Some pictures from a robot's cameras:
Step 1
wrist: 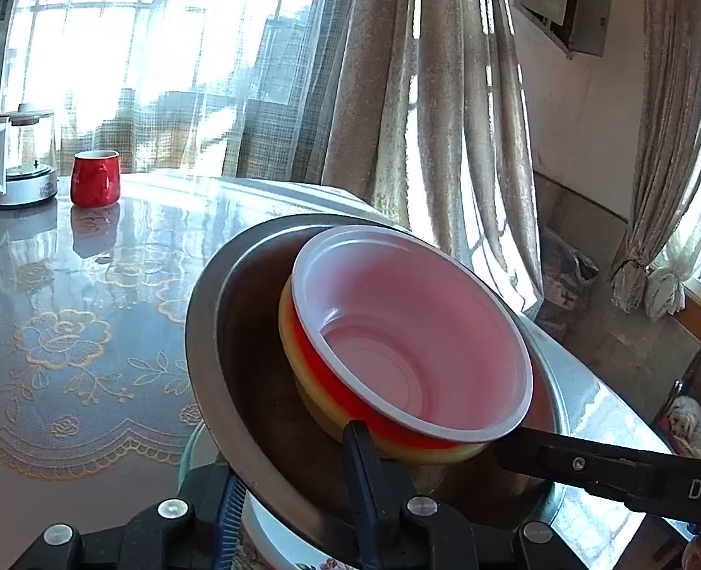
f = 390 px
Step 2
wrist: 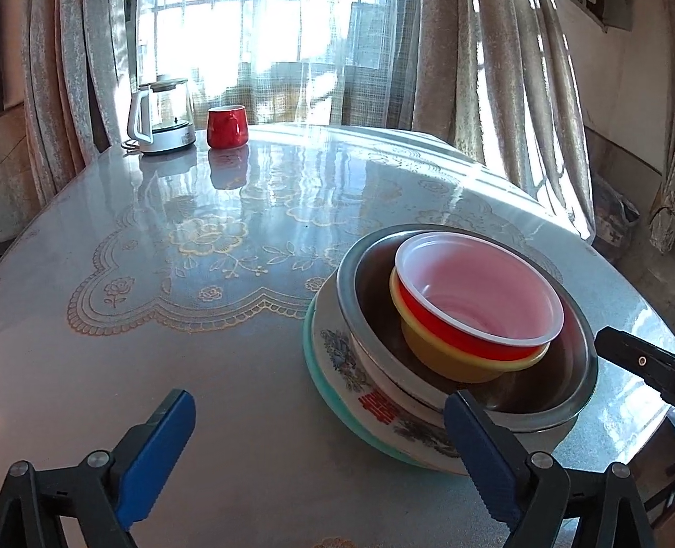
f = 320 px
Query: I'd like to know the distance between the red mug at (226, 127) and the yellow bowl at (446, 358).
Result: 60.3 cm
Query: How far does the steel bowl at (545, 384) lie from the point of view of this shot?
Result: 16.2 cm
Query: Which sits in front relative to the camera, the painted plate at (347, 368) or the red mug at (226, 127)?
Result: the painted plate
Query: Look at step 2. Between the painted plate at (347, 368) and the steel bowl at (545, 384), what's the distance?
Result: 12.8 cm
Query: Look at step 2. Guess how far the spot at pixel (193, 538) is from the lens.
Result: 10.9 cm
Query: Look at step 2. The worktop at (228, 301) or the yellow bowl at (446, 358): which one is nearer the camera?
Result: the yellow bowl
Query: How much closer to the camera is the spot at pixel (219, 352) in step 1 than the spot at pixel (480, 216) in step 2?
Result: 34.2 cm
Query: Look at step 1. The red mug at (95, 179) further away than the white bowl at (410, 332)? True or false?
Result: true
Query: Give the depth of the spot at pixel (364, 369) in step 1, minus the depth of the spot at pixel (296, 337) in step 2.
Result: -5.0 cm
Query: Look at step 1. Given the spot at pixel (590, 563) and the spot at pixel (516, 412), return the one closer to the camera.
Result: the spot at pixel (516, 412)
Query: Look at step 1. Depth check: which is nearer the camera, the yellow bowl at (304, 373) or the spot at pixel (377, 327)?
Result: the yellow bowl at (304, 373)
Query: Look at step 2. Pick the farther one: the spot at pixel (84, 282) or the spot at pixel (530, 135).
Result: the spot at pixel (530, 135)
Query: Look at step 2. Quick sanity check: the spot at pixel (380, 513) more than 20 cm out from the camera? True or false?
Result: false
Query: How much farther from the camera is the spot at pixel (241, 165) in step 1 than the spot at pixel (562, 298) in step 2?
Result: 95.6 cm
